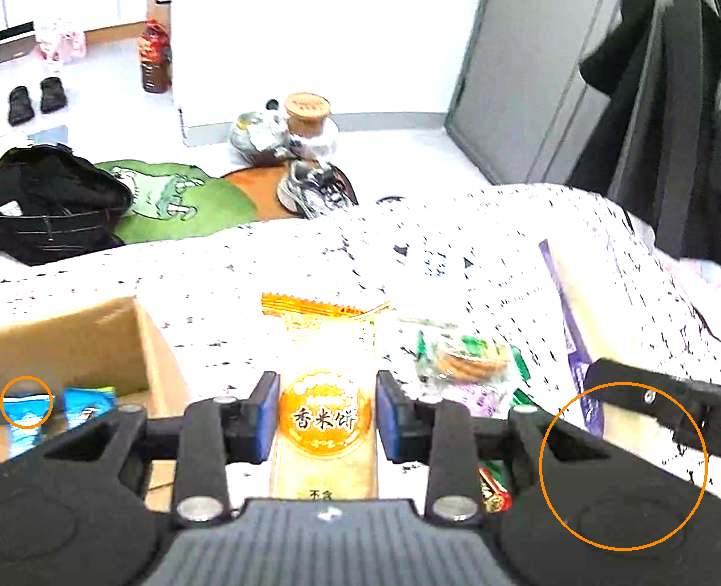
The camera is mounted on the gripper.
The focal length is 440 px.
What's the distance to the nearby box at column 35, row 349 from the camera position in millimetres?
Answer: about 196 millimeters
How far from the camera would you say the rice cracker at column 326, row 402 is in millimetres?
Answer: about 138 millimeters
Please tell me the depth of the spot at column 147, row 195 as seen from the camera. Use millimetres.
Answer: about 1046 millimeters
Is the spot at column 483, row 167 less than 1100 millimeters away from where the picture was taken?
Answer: no
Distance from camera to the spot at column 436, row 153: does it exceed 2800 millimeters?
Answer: no
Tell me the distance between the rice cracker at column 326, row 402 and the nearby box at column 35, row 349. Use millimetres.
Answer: about 183 millimeters
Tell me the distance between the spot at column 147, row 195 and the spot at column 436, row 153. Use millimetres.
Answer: about 944 millimeters
